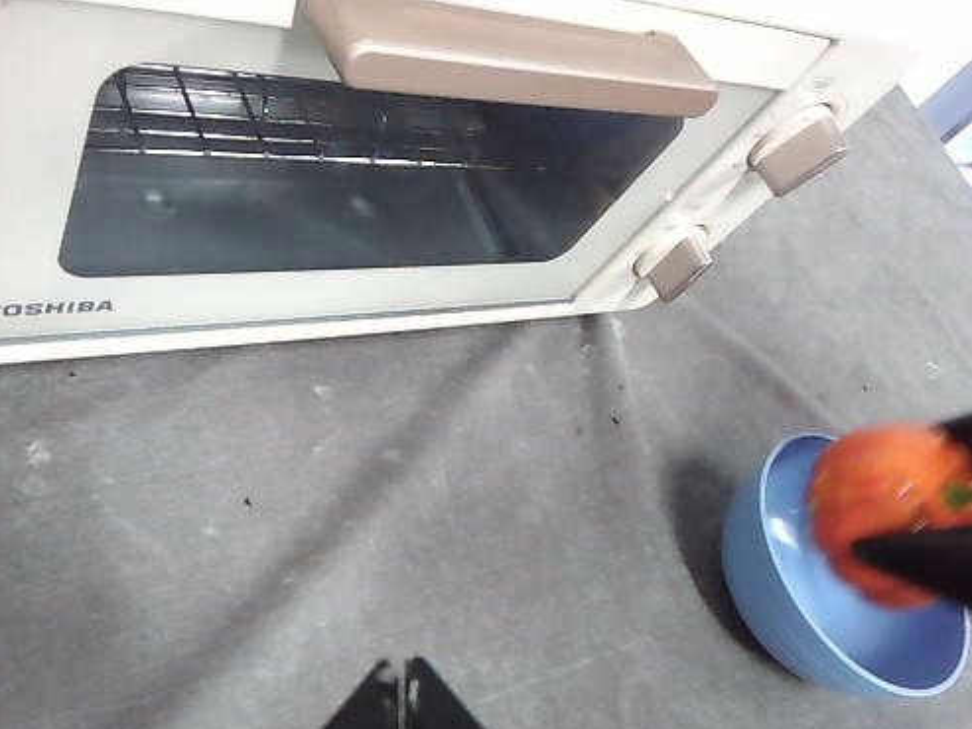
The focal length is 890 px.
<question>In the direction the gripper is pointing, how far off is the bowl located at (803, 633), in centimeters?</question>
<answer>Approximately 24.5 cm.</answer>
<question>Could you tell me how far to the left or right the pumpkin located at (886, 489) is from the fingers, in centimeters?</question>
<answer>It comes to 18.9 cm to the right.</answer>
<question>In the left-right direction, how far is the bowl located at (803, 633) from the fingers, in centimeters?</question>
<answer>It comes to 18.3 cm to the right.</answer>
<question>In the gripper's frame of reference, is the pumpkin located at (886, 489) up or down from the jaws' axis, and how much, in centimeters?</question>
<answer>Move 5.8 cm down.</answer>
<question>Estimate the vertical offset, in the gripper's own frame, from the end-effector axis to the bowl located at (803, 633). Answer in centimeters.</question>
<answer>You'd move 14.2 cm down.</answer>
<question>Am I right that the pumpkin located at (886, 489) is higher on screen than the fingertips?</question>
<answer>Yes.</answer>
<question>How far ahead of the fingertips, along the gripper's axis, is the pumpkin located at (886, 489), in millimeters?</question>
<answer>213 mm ahead.</answer>
